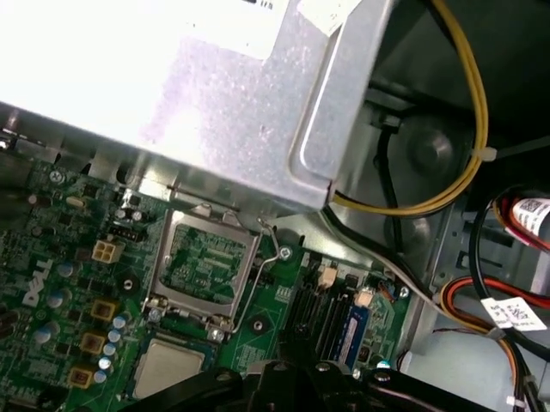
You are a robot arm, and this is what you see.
Operator: How far from the camera would you say point (x=270, y=339) is in millimetres?
Robot: 192 mm
Operator: Of point (x=370, y=183) and point (x=67, y=39), which sits deeper in the scene?
Robot: point (x=370, y=183)
Operator: What depth would a depth sensor at the camera report for point (x=455, y=398) in millimetres?
Robot: 86 mm
Operator: What depth would a depth sensor at the camera report for point (x=54, y=247) in millimetres?
Robot: 183 mm
Operator: By how much does the camera's distance to point (x=534, y=54) exceed its distance to point (x=184, y=41) in millimetres?
Robot: 84 mm
